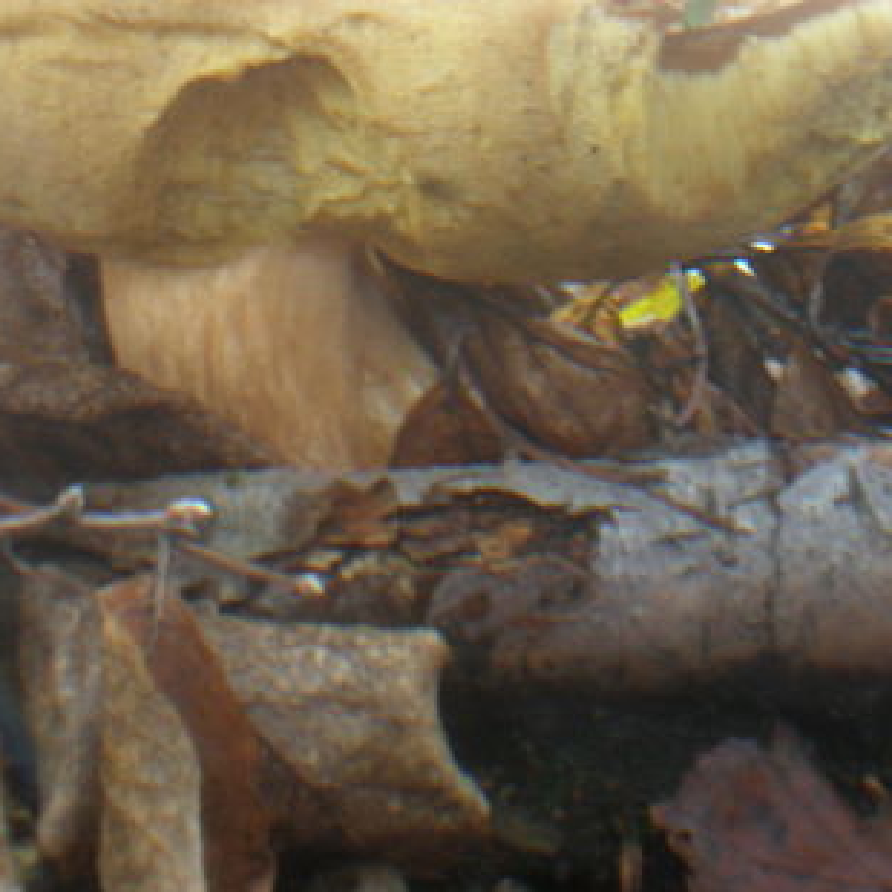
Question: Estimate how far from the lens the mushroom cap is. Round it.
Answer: 22 centimetres, roughly.

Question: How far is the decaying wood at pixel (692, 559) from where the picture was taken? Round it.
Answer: That's 25 centimetres.

